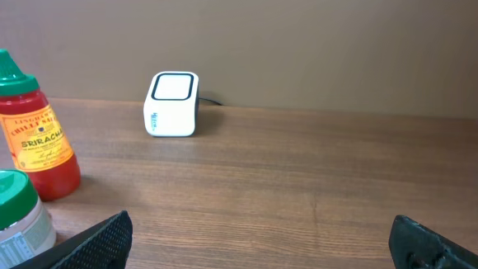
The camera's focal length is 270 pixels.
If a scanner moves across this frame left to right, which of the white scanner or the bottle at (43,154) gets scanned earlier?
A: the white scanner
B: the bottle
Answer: B: the bottle
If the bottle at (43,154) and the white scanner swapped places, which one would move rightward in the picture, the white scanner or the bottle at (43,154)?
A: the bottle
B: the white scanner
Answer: A: the bottle
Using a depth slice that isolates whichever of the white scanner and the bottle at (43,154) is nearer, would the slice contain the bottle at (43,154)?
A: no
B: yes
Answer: B: yes
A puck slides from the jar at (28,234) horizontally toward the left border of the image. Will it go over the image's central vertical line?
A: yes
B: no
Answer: B: no
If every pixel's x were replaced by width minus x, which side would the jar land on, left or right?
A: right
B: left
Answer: A: right
